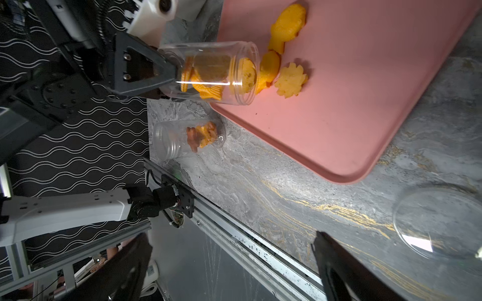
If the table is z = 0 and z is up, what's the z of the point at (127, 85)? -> 18.2cm.
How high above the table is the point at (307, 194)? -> 0.0cm.
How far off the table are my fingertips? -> 18.2cm.
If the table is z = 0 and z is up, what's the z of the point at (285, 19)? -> 2.4cm.
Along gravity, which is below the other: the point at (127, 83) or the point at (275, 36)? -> The point at (275, 36).
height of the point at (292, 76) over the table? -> 1.9cm.
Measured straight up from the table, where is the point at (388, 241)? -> 0.0cm.
